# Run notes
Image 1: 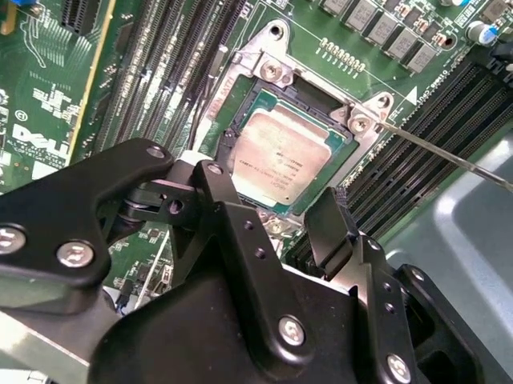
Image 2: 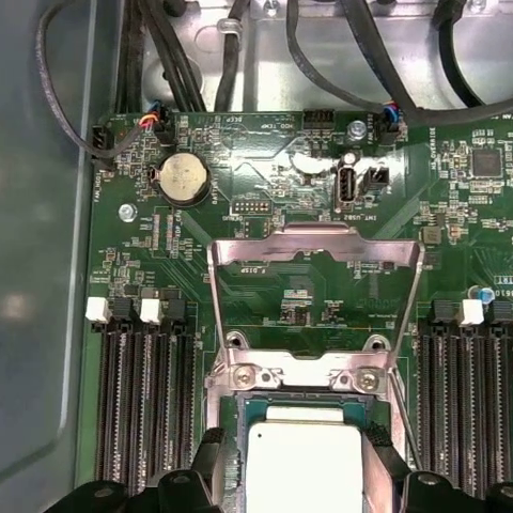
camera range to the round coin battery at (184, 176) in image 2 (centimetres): 17.2
